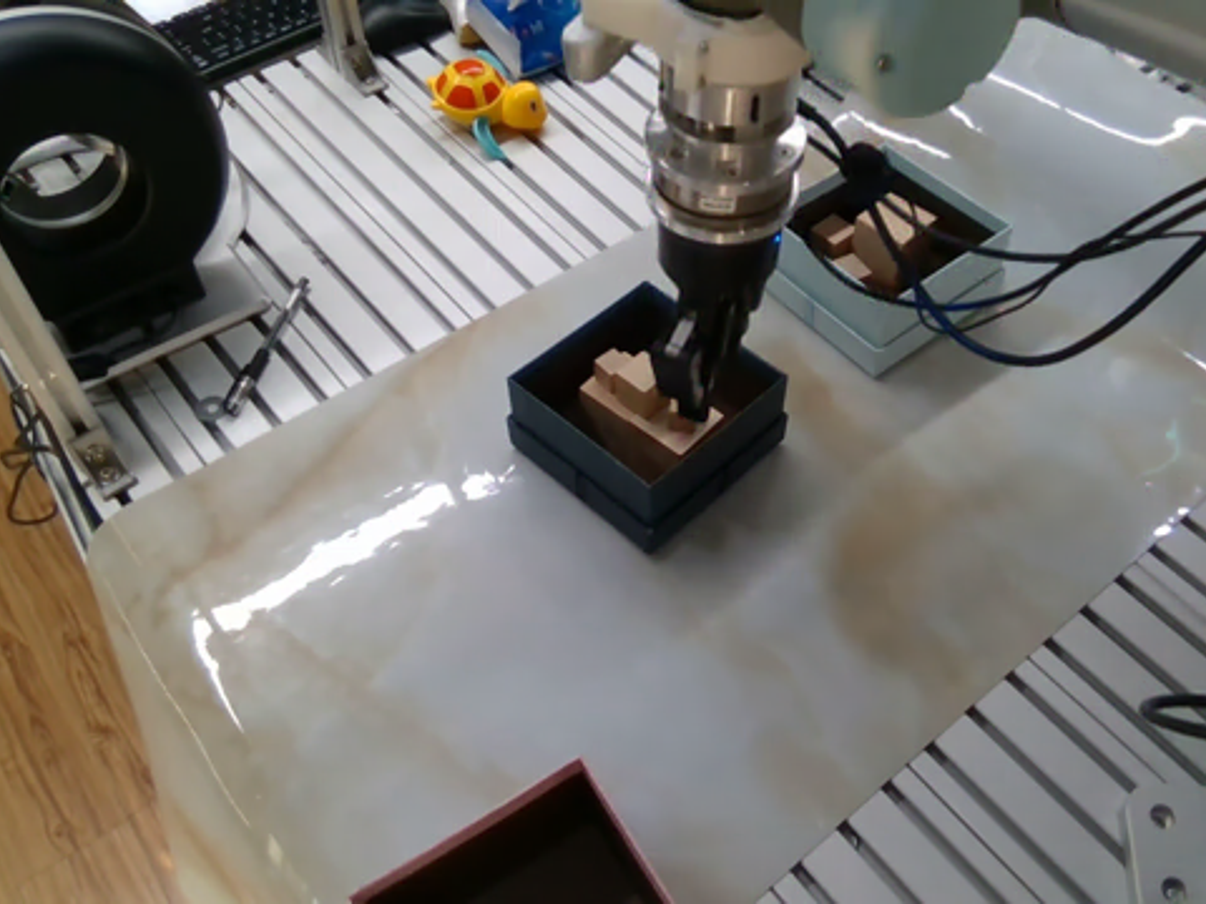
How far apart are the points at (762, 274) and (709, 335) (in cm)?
5.8
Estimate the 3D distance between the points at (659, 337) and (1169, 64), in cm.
32.6
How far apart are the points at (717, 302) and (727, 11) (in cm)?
19.5
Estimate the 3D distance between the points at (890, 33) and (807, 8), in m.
0.043
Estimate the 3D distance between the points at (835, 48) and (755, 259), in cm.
21.2
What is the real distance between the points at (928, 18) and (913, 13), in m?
0.007
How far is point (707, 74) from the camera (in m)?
0.576
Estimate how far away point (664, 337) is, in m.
0.689
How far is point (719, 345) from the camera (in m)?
0.724
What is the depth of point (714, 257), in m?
0.663
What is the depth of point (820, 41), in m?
0.473
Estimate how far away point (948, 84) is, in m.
0.475
